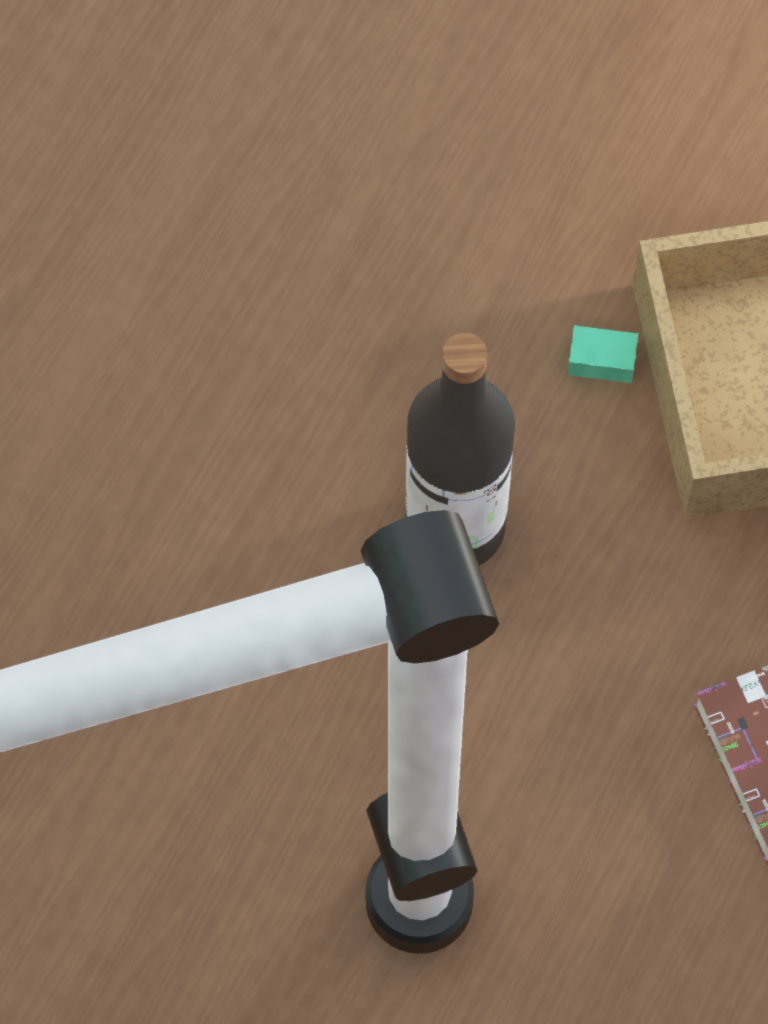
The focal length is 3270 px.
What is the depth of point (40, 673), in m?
1.848
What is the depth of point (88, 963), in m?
2.344
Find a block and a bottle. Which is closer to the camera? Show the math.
Block: at (603, 354), depth ≈ 250.5 cm
Bottle: at (462, 446), depth ≈ 227.3 cm
Comparison: 227.3 < 250.5
Closer: bottle
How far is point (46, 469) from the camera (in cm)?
249.3
